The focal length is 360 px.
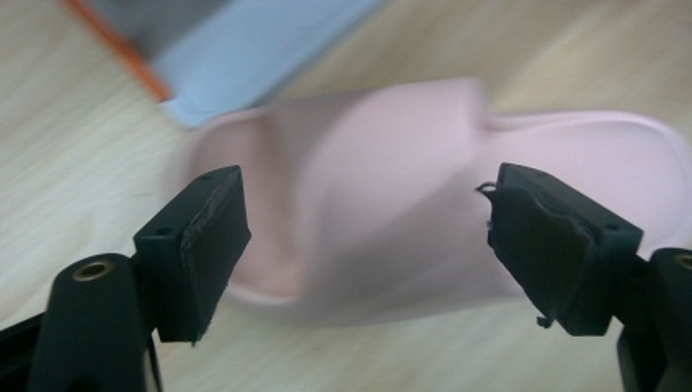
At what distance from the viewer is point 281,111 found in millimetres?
182

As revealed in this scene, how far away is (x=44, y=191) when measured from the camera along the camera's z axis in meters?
0.186

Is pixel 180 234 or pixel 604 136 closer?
pixel 180 234

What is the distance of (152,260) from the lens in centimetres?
7.2

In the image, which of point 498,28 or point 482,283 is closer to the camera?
point 482,283

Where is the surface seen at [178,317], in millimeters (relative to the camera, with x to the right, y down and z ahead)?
(-36, 26, 76)

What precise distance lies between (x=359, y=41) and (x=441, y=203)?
10.7 cm

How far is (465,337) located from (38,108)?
0.261 metres

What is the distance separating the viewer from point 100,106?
19.4 cm

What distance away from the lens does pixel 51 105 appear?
0.193 metres

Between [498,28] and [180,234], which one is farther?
[498,28]

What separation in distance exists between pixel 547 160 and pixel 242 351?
0.630 ft

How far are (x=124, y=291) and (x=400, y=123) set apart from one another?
139mm

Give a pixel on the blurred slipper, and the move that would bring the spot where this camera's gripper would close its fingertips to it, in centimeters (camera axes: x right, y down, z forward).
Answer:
[392, 221], offset (1.8, 1.7, 6.6)

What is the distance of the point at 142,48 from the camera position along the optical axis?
196mm

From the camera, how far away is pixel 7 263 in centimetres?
18.0

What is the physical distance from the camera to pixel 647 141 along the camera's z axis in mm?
199

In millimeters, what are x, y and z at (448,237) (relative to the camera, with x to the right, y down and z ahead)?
(50, 20, 175)
